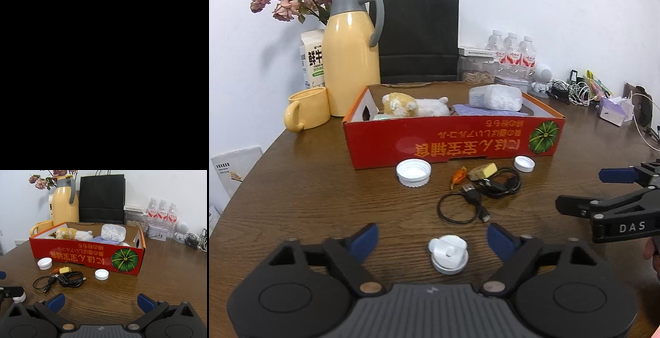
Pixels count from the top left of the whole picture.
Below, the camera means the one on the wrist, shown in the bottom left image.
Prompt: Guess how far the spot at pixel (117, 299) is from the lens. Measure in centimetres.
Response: It's roughly 18.9 centimetres from the lens.

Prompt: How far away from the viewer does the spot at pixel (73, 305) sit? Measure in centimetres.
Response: It's 17.0 centimetres away.

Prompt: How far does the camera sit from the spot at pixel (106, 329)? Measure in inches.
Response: Estimated at 2.0 inches.

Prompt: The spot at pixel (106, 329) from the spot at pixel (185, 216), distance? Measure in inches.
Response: Close to 30.3 inches.

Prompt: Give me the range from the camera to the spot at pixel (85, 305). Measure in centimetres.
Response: Looks like 17.4 centimetres.

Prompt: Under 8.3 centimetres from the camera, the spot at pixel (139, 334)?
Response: yes

